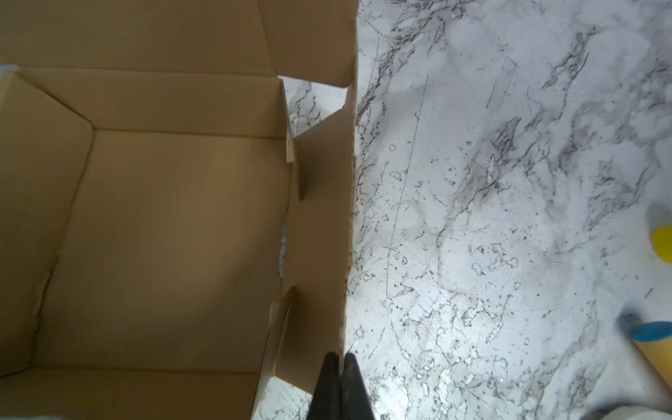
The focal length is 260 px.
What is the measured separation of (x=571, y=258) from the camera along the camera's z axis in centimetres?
20.1

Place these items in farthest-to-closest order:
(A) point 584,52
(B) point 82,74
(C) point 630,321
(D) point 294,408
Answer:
(A) point 584,52 > (C) point 630,321 > (D) point 294,408 > (B) point 82,74

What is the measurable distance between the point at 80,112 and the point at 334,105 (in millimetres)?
165

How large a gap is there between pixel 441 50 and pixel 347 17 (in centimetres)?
18.2

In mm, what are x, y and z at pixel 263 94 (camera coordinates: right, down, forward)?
(-40, -60, 147)

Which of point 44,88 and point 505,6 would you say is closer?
point 44,88

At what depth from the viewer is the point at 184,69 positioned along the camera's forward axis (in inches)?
5.21

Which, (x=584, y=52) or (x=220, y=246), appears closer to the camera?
(x=220, y=246)

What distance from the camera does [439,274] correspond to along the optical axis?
0.618 ft

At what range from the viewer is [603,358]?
183 millimetres

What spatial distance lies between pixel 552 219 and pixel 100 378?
0.319 metres

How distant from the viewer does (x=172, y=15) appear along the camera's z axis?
0.351 feet

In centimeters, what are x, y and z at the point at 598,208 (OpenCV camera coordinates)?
(21.6, -0.1, 21.4)

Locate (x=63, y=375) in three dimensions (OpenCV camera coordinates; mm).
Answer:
(-150, 85, 141)

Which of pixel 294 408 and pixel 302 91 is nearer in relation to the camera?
pixel 294 408

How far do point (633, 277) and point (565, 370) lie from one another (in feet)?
0.309

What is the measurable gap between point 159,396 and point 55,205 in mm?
124

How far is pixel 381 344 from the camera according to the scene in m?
0.173

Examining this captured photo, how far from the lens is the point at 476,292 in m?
0.188

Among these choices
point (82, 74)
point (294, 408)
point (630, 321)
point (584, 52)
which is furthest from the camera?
point (584, 52)

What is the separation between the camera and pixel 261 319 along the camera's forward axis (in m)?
0.164

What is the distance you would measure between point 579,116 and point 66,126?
0.388m

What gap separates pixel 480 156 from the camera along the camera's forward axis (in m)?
0.216
